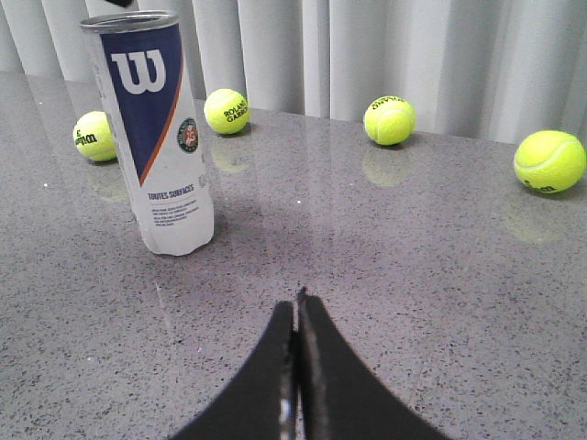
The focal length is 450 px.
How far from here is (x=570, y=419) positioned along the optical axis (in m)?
0.27

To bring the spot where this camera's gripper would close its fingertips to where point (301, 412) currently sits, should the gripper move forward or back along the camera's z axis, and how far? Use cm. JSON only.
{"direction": "back", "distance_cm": 2.2}

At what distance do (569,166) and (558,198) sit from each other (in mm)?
40

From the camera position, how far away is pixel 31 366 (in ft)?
1.07

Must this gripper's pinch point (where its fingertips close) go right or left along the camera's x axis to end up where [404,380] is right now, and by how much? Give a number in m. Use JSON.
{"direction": "right", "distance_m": 0.072}

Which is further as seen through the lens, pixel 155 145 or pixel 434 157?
pixel 434 157

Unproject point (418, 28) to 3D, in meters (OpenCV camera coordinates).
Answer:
(0.176, -0.248, 0.625)

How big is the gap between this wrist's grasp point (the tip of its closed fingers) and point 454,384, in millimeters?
224

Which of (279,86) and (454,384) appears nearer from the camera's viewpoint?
(454,384)

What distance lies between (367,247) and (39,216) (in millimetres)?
361

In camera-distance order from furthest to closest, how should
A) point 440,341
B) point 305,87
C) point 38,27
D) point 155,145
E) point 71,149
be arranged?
point 38,27 → point 305,87 → point 71,149 → point 155,145 → point 440,341

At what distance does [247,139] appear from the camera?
681 millimetres

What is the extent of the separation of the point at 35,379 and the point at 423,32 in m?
0.59

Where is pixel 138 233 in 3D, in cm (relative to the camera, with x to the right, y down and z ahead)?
(-15.8, 2.5, 46.9)

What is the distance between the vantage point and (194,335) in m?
0.34

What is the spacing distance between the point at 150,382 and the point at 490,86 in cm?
57.3

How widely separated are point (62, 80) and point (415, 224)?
0.89 m

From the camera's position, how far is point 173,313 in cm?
36.5

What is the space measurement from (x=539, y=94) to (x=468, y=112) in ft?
0.31

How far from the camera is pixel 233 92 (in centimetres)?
68.6

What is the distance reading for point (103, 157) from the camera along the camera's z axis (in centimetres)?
61.9

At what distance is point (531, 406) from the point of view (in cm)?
28.1

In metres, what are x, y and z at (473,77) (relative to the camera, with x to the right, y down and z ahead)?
(0.254, -0.183, 0.631)

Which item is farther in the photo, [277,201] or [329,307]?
[277,201]

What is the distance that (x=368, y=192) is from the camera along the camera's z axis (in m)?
0.52

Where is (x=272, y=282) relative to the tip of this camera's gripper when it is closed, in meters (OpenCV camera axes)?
(-0.018, 0.032, 0.274)

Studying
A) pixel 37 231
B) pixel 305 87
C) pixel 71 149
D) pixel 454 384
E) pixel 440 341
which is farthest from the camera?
pixel 305 87
